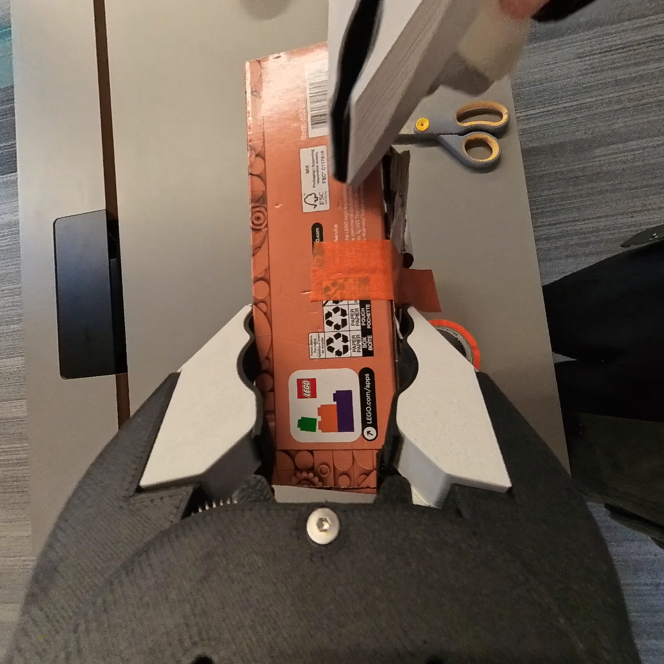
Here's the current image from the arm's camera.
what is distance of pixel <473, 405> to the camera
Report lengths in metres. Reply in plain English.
Measured from the camera, pixel <473, 405> is 0.078 m away.
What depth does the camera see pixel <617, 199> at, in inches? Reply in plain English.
The z-distance from the camera to pixel <617, 199> is 39.9 in.
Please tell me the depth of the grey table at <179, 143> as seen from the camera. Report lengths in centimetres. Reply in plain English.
From the viewpoint of this photo, the grey table at <179, 143> is 42.2 cm away.
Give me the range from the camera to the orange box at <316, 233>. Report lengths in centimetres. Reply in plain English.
The orange box at <316, 233> is at a depth of 11.9 cm.
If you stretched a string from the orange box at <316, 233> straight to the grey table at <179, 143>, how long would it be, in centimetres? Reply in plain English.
Straight-line distance, the orange box at <316, 233> to the grey table at <179, 143>: 44.8 cm.
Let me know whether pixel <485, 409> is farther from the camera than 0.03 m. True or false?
true
